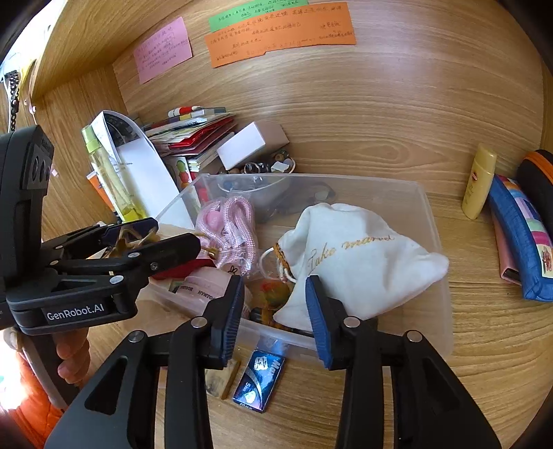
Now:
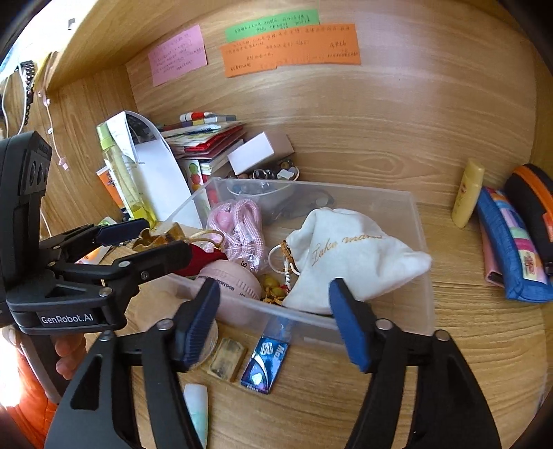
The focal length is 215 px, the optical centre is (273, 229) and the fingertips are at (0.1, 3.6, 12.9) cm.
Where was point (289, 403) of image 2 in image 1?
[286, 423]
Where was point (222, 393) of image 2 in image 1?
[214, 410]
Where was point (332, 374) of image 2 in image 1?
[334, 391]
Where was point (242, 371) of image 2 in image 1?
[235, 387]
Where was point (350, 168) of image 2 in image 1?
[350, 158]
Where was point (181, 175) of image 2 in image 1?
[168, 174]
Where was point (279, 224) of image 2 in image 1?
[274, 222]
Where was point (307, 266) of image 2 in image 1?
[303, 274]
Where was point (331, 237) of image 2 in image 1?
[328, 242]
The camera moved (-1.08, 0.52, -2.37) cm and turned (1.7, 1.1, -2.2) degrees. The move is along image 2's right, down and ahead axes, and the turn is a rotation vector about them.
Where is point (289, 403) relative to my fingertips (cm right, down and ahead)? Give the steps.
Match in image 1: (286, 423)
Lens distortion: too large to triangulate
Depth by eye ≈ 12.5 cm
Right of the camera ≈ 1.3 cm
Down from the camera ≈ 13.5 cm
From the fingertips = (right, down, depth) - fingertips = (1.3, 13.5, 12.5) - (0.1, 3.6, 12.9) = (1.2, 9.9, -0.4) cm
Between the fingers? no
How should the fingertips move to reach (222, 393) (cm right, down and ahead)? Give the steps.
Match in image 1: (214, 410)
Lens distortion: too large to triangulate
Depth by eye ≈ 13.6 cm
Right of the camera ≈ -4.3 cm
Down from the camera ≈ 13.7 cm
From the fingertips = (right, down, depth) - fingertips = (-4.3, 13.7, 13.6) - (0.1, 3.6, 12.9) = (-4.4, 10.1, 0.7) cm
Between the fingers? no
